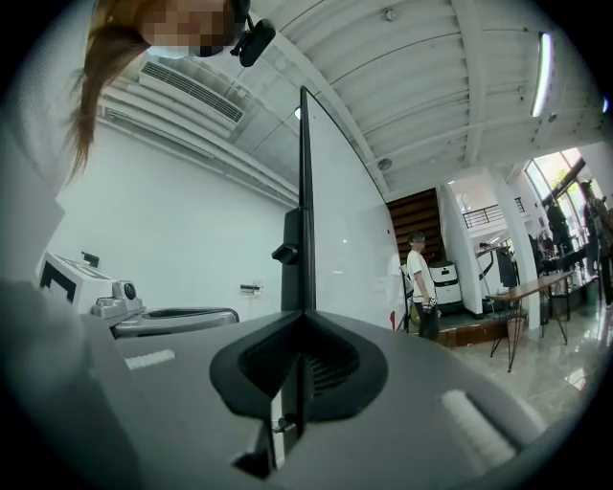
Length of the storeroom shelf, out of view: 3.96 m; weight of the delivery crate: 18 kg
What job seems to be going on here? Unclear; perhaps handling or setting up the gripper.
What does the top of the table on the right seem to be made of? It looks like wood.
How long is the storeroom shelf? 3.96 m
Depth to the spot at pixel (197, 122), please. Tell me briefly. The depth is 1.03 m.
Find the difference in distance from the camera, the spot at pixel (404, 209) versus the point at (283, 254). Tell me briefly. Approximately 2.47 m.
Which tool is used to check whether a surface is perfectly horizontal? A spirit level
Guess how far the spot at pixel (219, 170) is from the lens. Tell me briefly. The depth is 1.57 m.
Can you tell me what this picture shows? A fisheye view of a bright, white-walled indoor space with a tall upright panel in the middle, someone leaning in close at the top left, and other people and a table off to the right.
